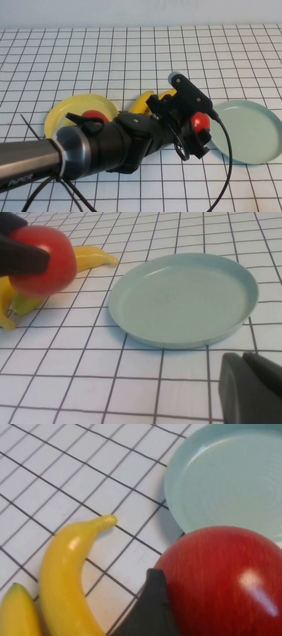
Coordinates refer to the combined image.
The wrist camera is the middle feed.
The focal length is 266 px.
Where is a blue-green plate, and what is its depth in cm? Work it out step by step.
Pixel: (185, 296)
Edges: (108, 300), (257, 300)
Apparent size = 257 - 108 = 149 px
Physical size ≈ 19.2 cm
Distance = focal length · physical size / apparent size = 266 · 19.2 / 149 = 34.3 cm
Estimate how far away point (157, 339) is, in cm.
31.6
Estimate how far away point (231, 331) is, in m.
0.296
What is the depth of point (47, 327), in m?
0.382
